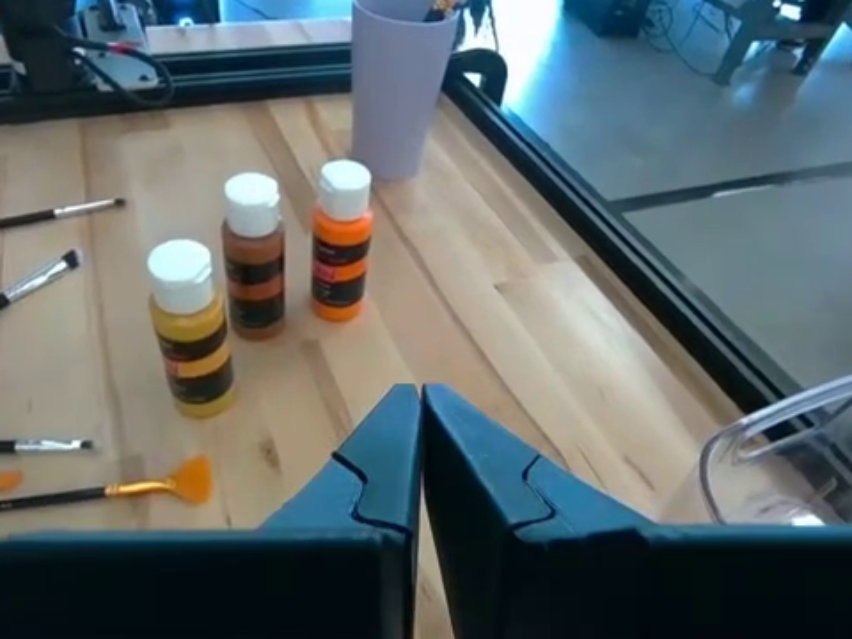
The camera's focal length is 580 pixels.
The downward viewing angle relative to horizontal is 46 deg.
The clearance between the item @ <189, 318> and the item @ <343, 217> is 73 mm.
